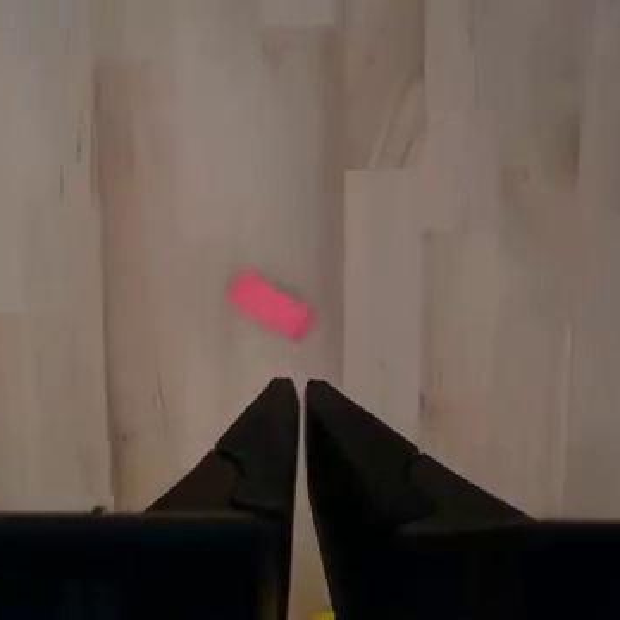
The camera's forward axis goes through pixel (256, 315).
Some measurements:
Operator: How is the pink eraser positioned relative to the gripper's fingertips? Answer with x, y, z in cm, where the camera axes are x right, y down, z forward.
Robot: (0.6, -2.0, 21.4)
